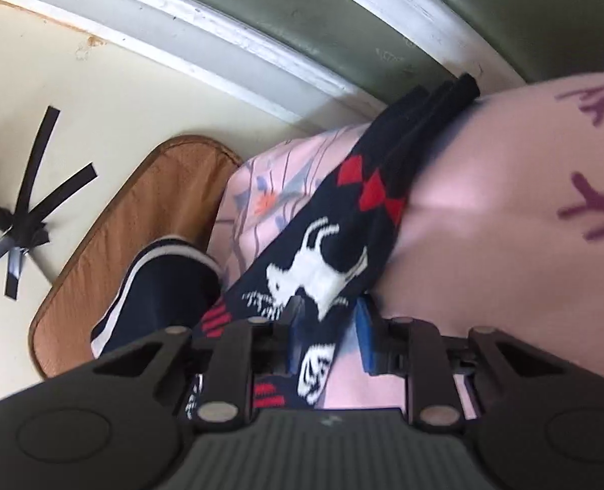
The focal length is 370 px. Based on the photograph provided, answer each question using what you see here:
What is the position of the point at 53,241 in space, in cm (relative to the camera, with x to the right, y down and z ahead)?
(-28.4, 0.3, 35.4)

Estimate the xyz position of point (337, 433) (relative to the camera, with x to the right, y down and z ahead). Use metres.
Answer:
(0.005, 0.030, 0.053)

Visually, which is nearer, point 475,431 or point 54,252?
point 475,431

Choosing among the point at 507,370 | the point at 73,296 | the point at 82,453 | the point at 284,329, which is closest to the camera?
the point at 82,453

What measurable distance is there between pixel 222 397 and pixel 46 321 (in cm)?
37.5

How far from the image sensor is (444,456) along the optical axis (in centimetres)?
4.5

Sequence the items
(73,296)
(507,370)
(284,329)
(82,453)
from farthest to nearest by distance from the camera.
(73,296)
(284,329)
(507,370)
(82,453)

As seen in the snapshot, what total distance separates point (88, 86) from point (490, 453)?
1.438 ft

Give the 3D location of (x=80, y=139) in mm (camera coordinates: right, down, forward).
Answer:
(-240, -107, 335)

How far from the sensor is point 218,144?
0.37 m

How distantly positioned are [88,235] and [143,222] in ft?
0.20

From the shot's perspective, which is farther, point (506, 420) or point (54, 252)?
point (54, 252)

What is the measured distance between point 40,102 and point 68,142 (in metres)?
0.06

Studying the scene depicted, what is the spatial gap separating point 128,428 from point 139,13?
0.45 meters

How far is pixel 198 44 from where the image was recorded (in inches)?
14.93

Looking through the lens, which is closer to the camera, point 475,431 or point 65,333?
point 475,431

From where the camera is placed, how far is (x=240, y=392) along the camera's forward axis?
0.06m

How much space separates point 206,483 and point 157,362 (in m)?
0.04

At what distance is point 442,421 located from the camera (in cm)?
5.3

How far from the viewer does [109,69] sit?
1.117ft

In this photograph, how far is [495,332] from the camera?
0.275 ft

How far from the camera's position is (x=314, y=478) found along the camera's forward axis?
4.4 cm

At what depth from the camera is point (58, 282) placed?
328mm
